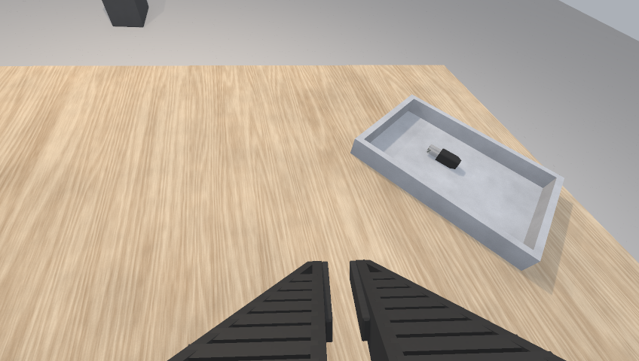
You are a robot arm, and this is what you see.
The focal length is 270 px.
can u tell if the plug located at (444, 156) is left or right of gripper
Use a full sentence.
To center on the plug located at (444, 156), the arm must translate right.
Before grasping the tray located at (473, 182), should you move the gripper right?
Yep.
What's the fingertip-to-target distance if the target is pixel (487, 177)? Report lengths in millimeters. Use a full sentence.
The Euclidean distance from the gripper fingertips to pixel (487, 177) is 334 millimeters.
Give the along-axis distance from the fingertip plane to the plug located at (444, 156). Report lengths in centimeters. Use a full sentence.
Only counting the approach direction, the plug located at (444, 156) is forward of the fingertip plane by 25.5 centimeters.
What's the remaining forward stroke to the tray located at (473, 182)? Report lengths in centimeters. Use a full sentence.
The fingertips would come level with the tray located at (473, 182) after a forward move of 24.2 centimeters.
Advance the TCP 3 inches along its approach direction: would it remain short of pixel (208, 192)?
Yep.
